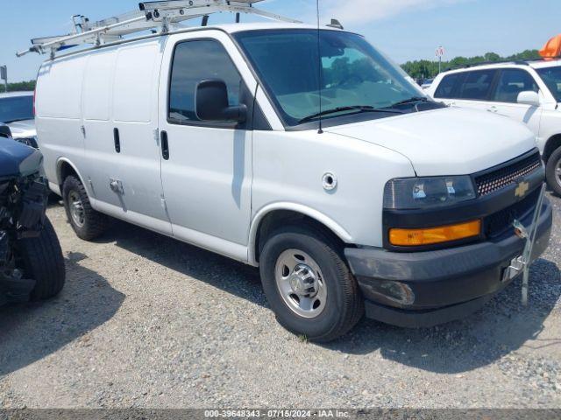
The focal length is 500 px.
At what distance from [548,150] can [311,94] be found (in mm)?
4922

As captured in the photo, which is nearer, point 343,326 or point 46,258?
point 343,326

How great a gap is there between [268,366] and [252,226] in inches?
38.1

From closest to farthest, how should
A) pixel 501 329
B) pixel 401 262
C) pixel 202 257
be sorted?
1. pixel 401 262
2. pixel 501 329
3. pixel 202 257

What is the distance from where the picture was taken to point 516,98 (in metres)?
7.19

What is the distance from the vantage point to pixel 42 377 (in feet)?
10.9

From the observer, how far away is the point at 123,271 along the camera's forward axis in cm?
502

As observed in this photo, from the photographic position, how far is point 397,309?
2994mm

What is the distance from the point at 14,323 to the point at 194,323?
1494mm

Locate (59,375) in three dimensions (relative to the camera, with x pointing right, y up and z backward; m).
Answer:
(-1.45, -1.09, -3.31)

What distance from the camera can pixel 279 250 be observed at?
3.44 m

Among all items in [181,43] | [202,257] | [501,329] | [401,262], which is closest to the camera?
[401,262]

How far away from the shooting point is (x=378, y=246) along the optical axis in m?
2.91

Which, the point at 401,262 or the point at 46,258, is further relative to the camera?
the point at 46,258

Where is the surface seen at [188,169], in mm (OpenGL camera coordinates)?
(-731, 325, -4023)

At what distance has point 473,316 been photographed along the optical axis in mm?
3631

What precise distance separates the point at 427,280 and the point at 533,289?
1685mm

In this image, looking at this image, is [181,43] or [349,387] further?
[181,43]

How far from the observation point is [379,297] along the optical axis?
117 inches

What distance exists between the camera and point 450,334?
11.3 ft

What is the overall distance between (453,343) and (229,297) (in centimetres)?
182

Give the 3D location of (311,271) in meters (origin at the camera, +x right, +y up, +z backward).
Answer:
(0.21, -0.41, -3.34)

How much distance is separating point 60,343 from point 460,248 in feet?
9.41
